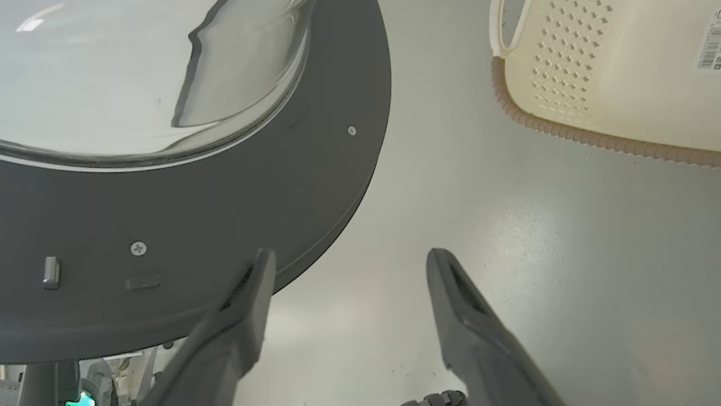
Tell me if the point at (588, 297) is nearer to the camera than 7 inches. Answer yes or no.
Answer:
no
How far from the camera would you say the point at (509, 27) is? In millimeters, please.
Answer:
387 millimeters
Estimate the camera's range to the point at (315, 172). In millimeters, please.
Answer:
256 millimeters
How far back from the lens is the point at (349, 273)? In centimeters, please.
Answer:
77.2 centimeters
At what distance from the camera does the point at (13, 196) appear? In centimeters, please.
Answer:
16.1 centimeters
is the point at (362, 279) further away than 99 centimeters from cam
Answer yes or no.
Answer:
no
